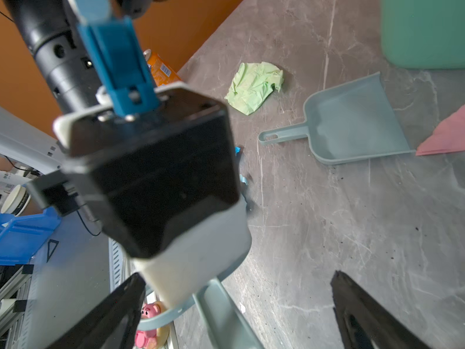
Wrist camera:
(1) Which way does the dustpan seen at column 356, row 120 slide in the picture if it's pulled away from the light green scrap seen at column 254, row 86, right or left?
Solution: right
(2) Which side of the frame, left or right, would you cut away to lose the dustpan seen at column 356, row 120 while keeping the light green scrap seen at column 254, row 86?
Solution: right
